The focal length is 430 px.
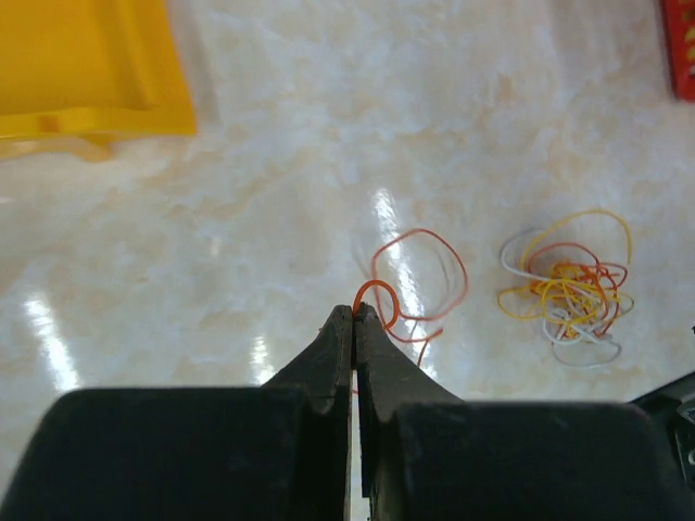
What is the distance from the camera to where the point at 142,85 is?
0.682 ft

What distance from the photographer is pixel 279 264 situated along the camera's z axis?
0.904ft

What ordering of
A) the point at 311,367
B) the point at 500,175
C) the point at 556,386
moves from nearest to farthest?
the point at 311,367 → the point at 500,175 → the point at 556,386

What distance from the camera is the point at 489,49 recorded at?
0.305 meters

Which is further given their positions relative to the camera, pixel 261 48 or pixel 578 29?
pixel 578 29

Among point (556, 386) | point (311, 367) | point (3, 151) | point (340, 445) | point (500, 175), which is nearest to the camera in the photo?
point (340, 445)

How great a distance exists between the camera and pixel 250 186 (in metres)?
0.267

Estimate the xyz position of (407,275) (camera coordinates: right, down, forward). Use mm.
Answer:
(38, 10, 299)

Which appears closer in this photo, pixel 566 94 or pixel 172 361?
pixel 172 361

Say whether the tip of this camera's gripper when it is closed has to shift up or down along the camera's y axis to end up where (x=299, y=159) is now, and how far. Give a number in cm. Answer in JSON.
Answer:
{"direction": "up", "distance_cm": 8.5}

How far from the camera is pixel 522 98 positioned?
31.5 cm

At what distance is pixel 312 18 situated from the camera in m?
0.271

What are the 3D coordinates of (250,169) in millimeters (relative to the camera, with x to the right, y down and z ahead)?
(-65, -58, 267)

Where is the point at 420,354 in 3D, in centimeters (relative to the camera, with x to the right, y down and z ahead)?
(4.9, 6.7, 30.6)

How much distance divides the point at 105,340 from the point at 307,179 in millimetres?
157

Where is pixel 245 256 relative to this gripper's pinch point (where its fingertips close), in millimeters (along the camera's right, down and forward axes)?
(-69, -22, 120)

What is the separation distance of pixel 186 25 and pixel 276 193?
11.2cm

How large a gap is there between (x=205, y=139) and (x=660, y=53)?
36.8cm

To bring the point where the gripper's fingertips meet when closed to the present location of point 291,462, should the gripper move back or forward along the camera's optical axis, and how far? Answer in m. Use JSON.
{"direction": "back", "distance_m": 0.113}

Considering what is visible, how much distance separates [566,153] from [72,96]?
0.337 metres

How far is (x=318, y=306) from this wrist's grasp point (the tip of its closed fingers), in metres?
0.137

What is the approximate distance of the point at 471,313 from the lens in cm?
31.5

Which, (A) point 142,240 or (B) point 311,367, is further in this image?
(A) point 142,240

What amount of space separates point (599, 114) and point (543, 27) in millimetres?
81

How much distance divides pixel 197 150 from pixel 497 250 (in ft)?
0.723

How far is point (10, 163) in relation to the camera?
232 mm

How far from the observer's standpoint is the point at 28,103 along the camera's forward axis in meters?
0.231
